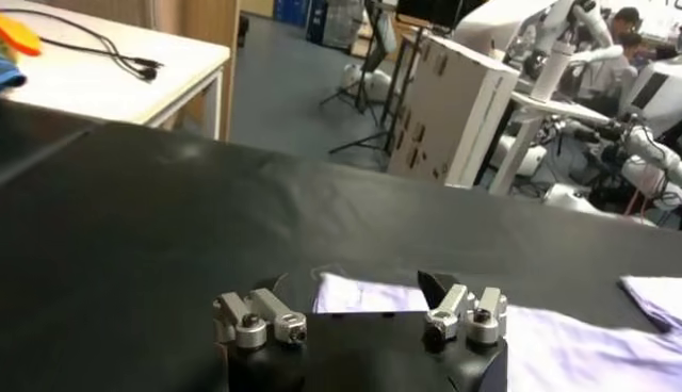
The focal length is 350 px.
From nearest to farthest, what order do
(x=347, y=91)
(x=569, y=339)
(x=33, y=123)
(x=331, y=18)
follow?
1. (x=569, y=339)
2. (x=33, y=123)
3. (x=347, y=91)
4. (x=331, y=18)

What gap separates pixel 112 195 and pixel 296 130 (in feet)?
7.73

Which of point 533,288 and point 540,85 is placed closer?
point 533,288

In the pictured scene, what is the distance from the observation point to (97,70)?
0.59 m

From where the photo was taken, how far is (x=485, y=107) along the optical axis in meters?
1.14

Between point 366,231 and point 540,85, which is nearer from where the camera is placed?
point 366,231

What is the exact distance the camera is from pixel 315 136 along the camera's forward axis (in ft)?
8.50

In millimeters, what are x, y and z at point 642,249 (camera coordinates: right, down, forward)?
(409, 72, 471)

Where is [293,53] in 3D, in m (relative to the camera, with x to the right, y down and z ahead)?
(-0.659, -1.959, 4.773)

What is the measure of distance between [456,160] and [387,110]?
2060mm

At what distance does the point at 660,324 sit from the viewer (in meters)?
0.35

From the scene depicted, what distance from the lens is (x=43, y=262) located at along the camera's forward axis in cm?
25.1

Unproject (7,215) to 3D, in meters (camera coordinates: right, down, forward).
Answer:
(-0.269, 0.015, 0.280)

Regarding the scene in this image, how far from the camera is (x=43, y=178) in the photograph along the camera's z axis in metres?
0.33

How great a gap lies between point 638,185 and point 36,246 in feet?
7.29

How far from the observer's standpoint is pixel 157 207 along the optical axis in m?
0.33

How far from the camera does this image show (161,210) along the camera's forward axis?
32.5cm

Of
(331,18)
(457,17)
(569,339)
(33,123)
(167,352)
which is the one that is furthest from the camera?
(331,18)

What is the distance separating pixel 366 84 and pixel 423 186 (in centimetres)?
323.2

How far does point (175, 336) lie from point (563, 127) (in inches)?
88.75

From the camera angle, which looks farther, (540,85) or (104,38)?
(540,85)

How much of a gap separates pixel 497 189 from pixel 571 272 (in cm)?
121.6

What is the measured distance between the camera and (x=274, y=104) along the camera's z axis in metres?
2.97
